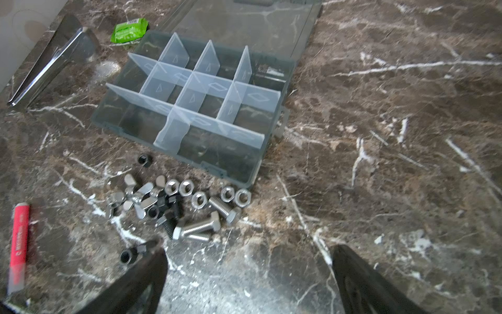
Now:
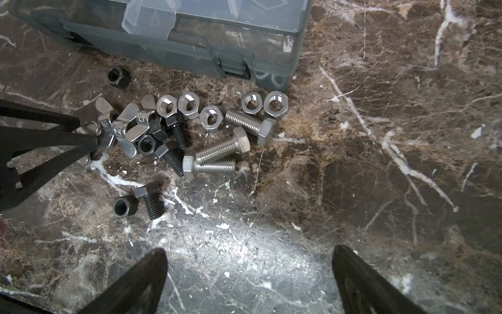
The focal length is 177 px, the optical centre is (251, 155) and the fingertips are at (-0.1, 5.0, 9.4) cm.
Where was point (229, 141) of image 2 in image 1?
[207, 221]
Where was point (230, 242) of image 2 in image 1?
[197, 299]
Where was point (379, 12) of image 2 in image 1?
[318, 144]
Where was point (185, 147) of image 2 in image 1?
[178, 218]
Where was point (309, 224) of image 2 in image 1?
[256, 292]
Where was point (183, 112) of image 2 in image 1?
[181, 194]
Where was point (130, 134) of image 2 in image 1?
[144, 204]
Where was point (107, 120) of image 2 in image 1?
[130, 191]
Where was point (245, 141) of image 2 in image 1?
[217, 223]
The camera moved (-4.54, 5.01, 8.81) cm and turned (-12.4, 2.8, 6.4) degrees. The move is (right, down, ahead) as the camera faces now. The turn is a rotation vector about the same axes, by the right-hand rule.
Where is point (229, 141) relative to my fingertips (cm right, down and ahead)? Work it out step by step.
Match in image 1: (207, 221)
Lens distortion: small, but non-square pixels can throw off triangulation
Estimated depth ~ 16.6 cm
Right of the camera = (x - centre x) * depth / focal length = (229 - 251) * 16.6 / 177 = -2.1 cm
Down from the camera = (y - centre y) * depth / focal length = (141 - 155) * 16.6 / 177 = -1.3 cm
Offset = (right, down, depth) - fingertips = (-2.1, -1.3, 16.6) - (-0.1, 5.0, 9.4) = (-2.0, -6.3, 7.2) cm
Between the fingers? no
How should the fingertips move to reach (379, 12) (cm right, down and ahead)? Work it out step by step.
Match in image 1: (318, 144)
Lens distortion: small, but non-square pixels can throw off triangulation
Estimated depth ~ 17.9 cm
Right of the camera ~ 13.1 cm
Down from the camera ~ -13.6 cm
Offset = (right, down, depth) - fingertips = (13.1, -13.6, 17.9) - (-0.1, 5.0, 9.4) = (13.2, -18.6, 8.5) cm
Between the fingers? no
